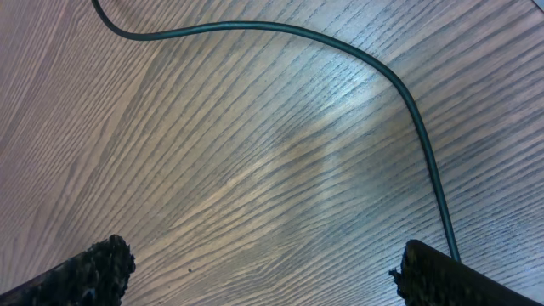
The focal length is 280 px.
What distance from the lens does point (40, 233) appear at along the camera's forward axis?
0.346 m

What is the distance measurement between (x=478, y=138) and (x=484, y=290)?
124 mm

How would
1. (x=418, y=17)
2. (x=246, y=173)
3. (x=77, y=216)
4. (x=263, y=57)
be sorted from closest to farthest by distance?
(x=418, y=17) → (x=263, y=57) → (x=246, y=173) → (x=77, y=216)

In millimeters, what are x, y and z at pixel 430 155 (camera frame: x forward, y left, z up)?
(165, -97, -2)

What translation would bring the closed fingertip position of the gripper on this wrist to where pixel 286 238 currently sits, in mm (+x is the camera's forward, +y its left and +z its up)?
(121, -13, -33)

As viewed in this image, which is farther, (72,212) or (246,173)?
(72,212)

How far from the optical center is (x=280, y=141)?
0.660ft

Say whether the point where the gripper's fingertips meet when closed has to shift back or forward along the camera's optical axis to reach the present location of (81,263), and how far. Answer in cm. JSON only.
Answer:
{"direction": "back", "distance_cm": 2.4}

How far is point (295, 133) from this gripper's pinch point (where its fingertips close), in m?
0.113

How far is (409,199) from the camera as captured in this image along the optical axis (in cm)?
17.6

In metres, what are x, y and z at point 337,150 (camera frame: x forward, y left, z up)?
(0.187, -0.046, 0.001)

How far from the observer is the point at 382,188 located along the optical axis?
181mm

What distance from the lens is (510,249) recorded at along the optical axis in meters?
0.161

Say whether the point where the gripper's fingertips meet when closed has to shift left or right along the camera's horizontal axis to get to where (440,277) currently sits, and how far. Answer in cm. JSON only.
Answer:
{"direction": "right", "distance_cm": 4.7}

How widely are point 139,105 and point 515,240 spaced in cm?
28.7

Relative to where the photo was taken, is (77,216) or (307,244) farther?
(77,216)

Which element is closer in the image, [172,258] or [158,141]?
[158,141]

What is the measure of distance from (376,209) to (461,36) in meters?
0.114

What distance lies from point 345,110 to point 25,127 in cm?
35.3

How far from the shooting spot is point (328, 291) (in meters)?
0.212

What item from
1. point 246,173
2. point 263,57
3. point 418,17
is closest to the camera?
point 418,17

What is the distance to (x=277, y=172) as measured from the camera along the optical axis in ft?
0.680

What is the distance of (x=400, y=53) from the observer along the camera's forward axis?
16.2 cm

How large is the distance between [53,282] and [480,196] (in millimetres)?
201

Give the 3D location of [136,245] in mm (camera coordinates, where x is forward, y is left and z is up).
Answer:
(283, 138, -97)

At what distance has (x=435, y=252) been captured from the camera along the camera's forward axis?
0.261ft

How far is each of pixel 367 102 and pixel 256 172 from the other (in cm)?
9.5
